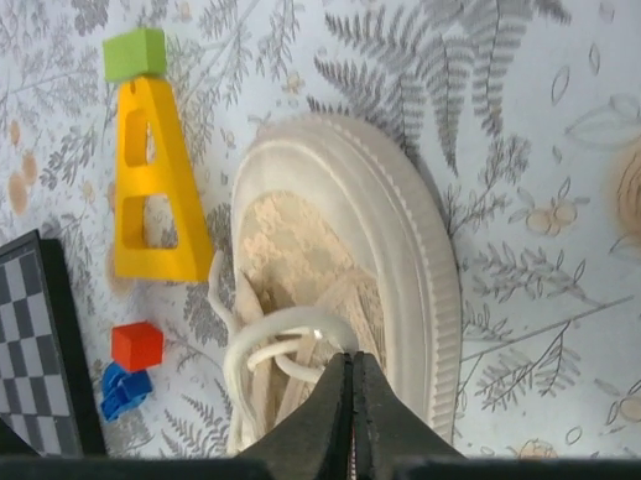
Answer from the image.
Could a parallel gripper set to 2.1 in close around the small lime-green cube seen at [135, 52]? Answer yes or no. Yes.
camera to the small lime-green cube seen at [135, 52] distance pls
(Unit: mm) 325 mm.
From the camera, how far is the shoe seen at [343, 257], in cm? 20.7 cm.
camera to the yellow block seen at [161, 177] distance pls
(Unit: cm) 32.5 cm.
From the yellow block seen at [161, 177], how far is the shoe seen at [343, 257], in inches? 6.9 in.
